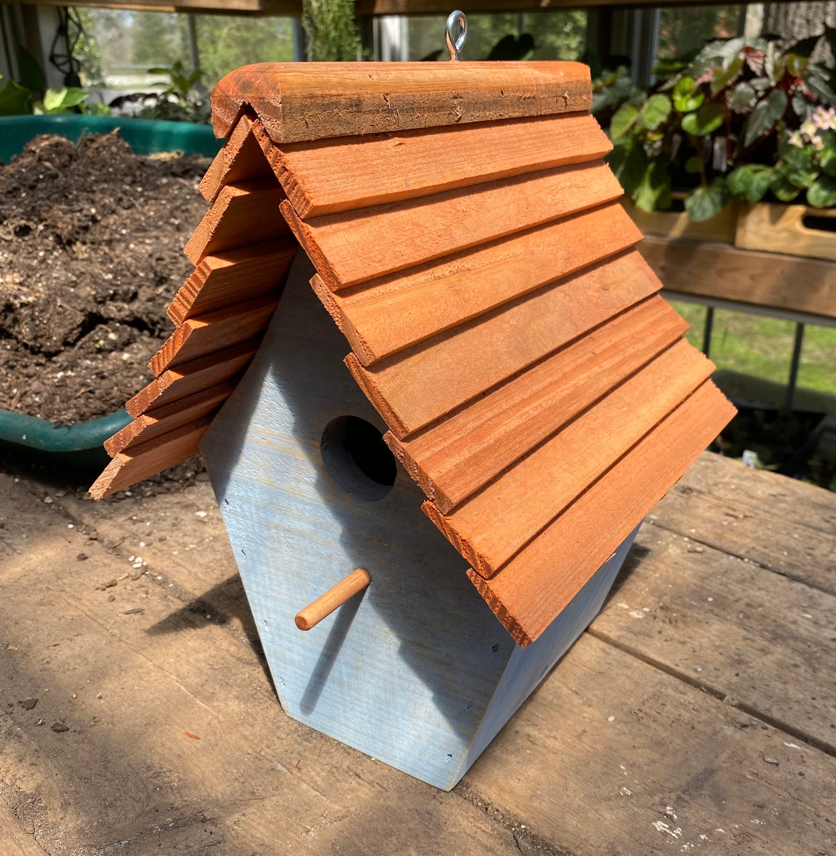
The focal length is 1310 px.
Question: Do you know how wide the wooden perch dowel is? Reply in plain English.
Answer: About 0.7 centimeters across.

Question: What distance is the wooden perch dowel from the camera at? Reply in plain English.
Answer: Approximately 46.9 centimeters.

